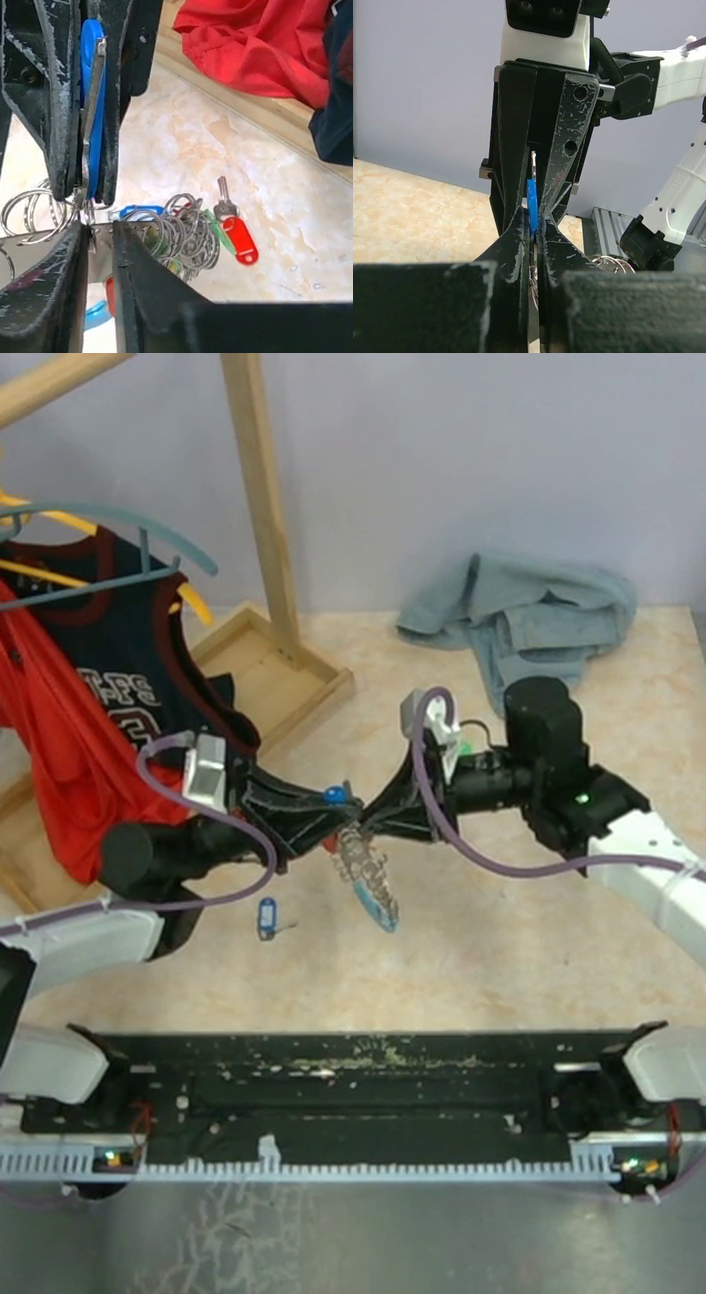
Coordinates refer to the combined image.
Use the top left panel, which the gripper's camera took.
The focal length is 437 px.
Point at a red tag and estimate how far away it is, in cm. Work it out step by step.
Location: (239, 237)
Edges: (229, 218), (252, 264)
Apparent size = sqrt((252 - 229)^2 + (264 - 218)^2) = 51 px
Physical size: about 4.8 cm
Depth = focal length * physical size / apparent size = 437 * 4.8 / 51 = 41.1 cm
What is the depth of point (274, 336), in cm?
3.3
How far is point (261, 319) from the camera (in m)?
0.03
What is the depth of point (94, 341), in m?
0.38
